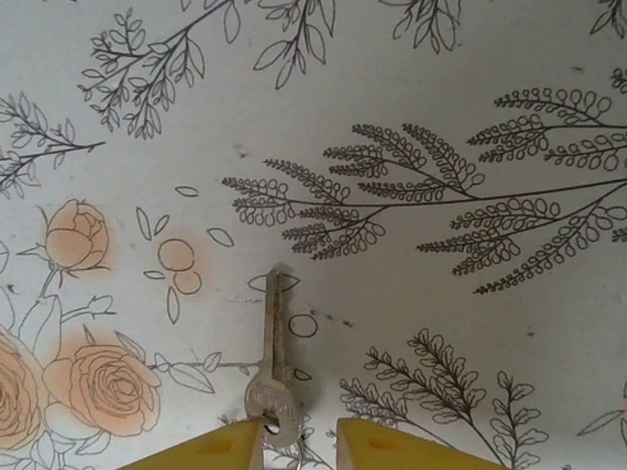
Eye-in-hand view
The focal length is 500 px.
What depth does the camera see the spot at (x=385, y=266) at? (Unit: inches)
3.9 inches.

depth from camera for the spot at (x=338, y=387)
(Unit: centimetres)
10.8 centimetres.

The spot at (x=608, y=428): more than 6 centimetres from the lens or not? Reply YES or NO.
YES.

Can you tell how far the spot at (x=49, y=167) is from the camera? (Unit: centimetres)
11.3 centimetres.

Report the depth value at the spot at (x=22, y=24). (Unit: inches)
4.2 inches.

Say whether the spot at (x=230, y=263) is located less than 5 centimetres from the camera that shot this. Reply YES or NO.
NO.

